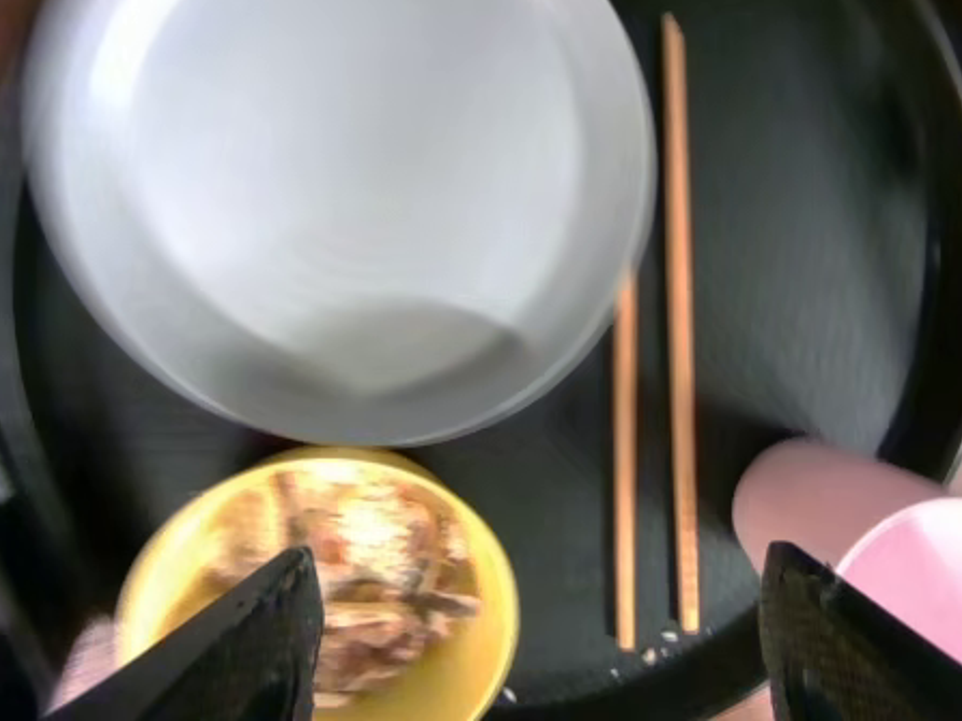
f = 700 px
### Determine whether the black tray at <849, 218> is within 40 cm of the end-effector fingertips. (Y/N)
Y

